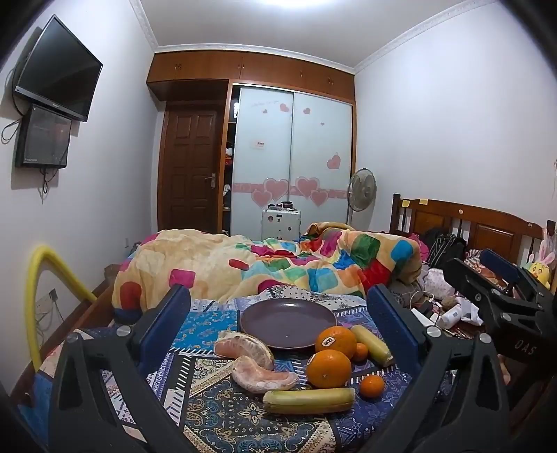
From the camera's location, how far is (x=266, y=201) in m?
2.257

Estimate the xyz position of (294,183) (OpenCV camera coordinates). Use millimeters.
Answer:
(167, -451, 2292)

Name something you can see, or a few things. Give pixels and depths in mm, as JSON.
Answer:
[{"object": "plate", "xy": [287, 322], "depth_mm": 413}, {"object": "wardrobe", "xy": [292, 163], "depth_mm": 2253}]

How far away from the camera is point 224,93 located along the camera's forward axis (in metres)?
2.254

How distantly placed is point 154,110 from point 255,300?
2.811 meters

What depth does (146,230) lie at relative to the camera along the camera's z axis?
2.365 meters

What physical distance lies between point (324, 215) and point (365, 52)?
205.6cm

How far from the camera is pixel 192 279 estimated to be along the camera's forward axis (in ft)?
2.148

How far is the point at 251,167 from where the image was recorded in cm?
218.4

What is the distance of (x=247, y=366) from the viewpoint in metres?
0.260

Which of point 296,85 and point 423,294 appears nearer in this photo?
point 423,294

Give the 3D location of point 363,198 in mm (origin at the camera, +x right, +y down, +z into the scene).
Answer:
(801, -252, 1929)

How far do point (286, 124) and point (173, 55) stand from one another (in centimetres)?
165.2

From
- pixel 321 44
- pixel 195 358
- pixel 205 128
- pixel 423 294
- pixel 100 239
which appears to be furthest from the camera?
pixel 205 128

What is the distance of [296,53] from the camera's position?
1.967m

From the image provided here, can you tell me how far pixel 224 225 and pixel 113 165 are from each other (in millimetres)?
1315

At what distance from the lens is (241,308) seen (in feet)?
1.883

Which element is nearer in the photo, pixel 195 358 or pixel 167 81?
pixel 195 358
